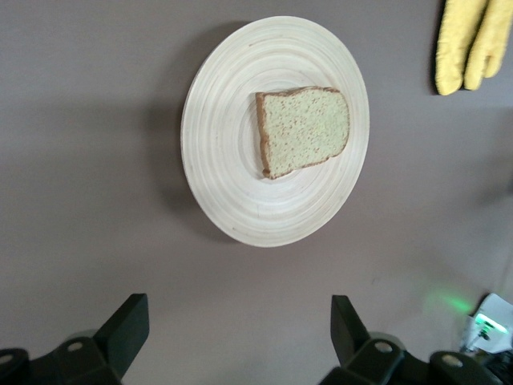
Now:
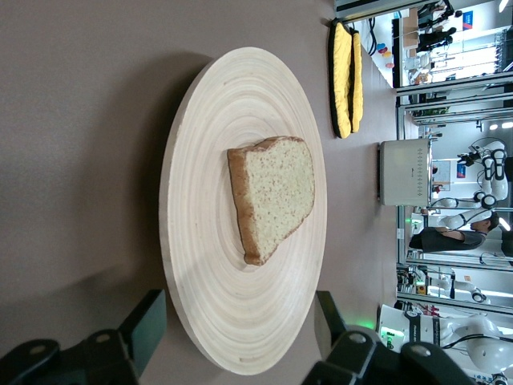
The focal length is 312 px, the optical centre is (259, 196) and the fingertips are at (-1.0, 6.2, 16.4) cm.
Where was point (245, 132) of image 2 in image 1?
[277, 81]
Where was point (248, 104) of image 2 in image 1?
[281, 59]
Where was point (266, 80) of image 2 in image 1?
[300, 40]
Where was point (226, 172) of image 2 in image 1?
[253, 109]
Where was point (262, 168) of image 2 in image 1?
[283, 109]
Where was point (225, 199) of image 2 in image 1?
[250, 127]
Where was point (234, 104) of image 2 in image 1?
[264, 59]
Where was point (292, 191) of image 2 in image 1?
[318, 132]
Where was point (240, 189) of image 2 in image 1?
[261, 122]
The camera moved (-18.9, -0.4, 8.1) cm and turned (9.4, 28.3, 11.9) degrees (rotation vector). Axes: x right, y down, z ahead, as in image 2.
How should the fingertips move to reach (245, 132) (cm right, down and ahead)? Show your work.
Match in image 1: (277, 81)
Lens distortion: small
Corrected for the turn = (277, 81) rotated by (-9.4, -28.3, -11.9) degrees = (96, 143)
Shift in x = 96 − 245 = -149 px
Pixels from centre = 96 − 259 = -163 px
Depth = (focal length × move right − pixels from centre × move ahead) ÷ shift = (312 × (-18.9) − (-163) × 8.1) ÷ (-149) = (-5896.8 − (-1320.3)) ÷ (-149) = -4576.5 ÷ (-149) = 30.7 cm
Right of the camera = (x − centre x) × depth ÷ focal length = (245 − 259) × 30.7 ÷ 312 = -1.4 cm
Down from the camera = (y − centre y) × depth ÷ focal length = (132 − 196) × 30.7 ÷ 312 = -6.3 cm
Offset = (right, down, depth) − fingertips = (-1.4, -6.3, 30.7) − (-1.0, 6.2, 16.4) = (-0.4, -12.5, 14.3) cm
Between the fingers? no
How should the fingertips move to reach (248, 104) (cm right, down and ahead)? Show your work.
Match in image 1: (281, 59)
Lens distortion: small
Corrected for the turn = (281, 59) rotated by (-9.4, -28.3, -11.9) degrees = (96, 120)
Shift in x = 96 − 248 = -152 px
Pixels from centre = 96 − 259 = -163 px
Depth = (focal length × move right − pixels from centre × move ahead) ÷ shift = (312 × (-18.9) − (-163) × 8.1) ÷ (-152) = (-5896.8 − (-1320.3)) ÷ (-152) = -4576.5 ÷ (-152) = 30.1 cm
Right of the camera = (x − centre x) × depth ÷ focal length = (248 − 259) × 30.1 ÷ 312 = -1.1 cm
Down from the camera = (y − centre y) × depth ÷ focal length = (104 − 196) × 30.1 ÷ 312 = -8.9 cm
Offset = (right, down, depth) − fingertips = (-1.1, -8.9, 30.1) − (-1.0, 6.2, 16.4) = (-0.1, -15.1, 13.7) cm
Between the fingers? no
